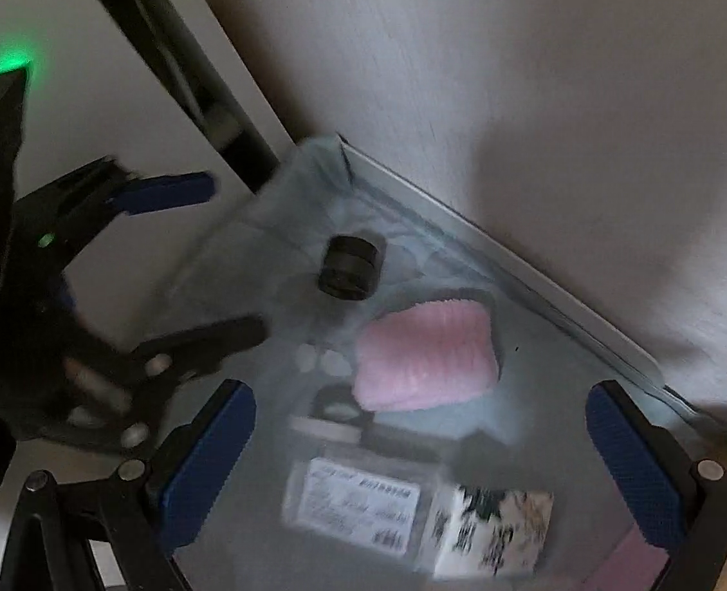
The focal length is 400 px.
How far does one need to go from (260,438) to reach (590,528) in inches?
7.14

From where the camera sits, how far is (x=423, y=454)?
7.14 inches

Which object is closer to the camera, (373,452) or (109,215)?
(109,215)

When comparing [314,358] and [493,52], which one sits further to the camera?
[314,358]

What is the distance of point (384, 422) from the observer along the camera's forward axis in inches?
7.69

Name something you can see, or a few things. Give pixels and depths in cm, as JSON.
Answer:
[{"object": "pink fluffy cloth", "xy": [428, 355], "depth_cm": 17.2}, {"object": "small black cylinder", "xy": [349, 268], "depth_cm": 21.5}]

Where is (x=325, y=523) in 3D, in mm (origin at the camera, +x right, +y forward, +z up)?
(-24, 183, -119)

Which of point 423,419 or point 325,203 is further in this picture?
point 325,203

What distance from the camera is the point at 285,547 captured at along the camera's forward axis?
0.19 m

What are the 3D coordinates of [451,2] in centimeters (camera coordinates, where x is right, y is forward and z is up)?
(2.4, 9.6, 9.0)

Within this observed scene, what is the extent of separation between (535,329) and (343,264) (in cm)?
10.7

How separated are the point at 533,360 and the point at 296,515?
150mm

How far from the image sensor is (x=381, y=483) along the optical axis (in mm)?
179

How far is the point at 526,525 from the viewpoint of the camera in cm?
14.3

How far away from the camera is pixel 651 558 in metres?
0.12

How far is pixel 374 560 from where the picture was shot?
169 millimetres

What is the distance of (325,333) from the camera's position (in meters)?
0.23

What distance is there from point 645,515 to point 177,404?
0.849 feet
